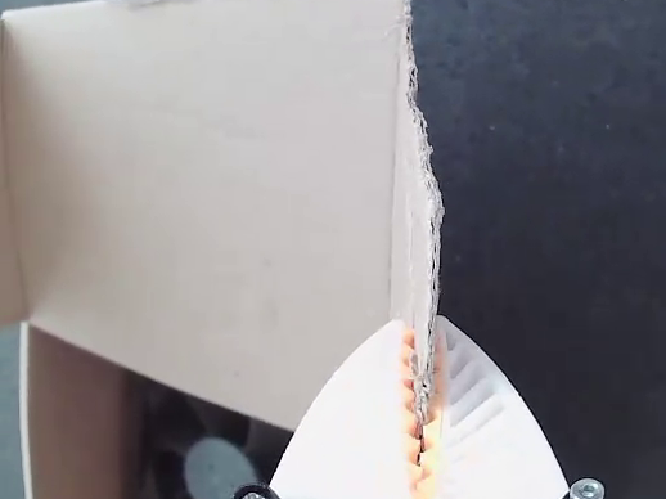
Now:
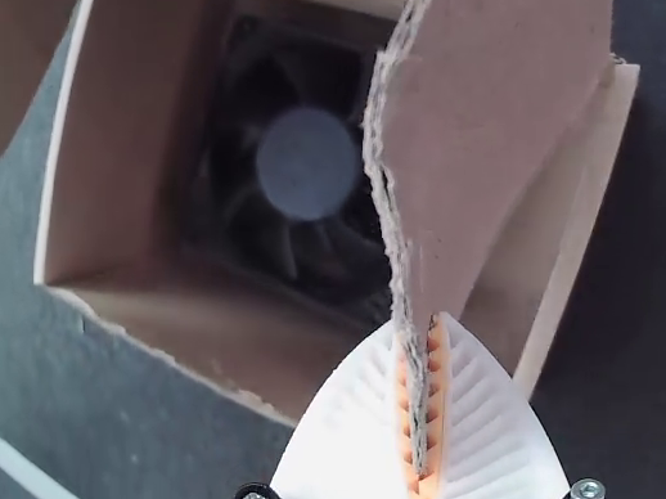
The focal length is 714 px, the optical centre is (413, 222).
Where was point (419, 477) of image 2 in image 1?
moved
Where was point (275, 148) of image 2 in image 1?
[197, 469]
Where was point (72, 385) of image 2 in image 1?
out of view
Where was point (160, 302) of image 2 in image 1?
out of view
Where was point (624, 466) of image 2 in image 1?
out of view
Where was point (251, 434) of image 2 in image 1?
out of view
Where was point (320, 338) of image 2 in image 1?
out of view
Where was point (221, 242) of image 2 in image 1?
out of view
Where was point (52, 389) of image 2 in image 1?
out of view
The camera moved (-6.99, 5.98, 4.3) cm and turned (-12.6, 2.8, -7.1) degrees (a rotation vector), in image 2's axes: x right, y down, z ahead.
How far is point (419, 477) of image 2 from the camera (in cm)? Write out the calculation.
Same point in image 1: it moved, so can't triangulate
Depth ≈ 11.1 cm
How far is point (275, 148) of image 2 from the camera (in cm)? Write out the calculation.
Same point in image 1: (197, 469)
Lens distortion: too large to triangulate
Depth ≈ 25.4 cm
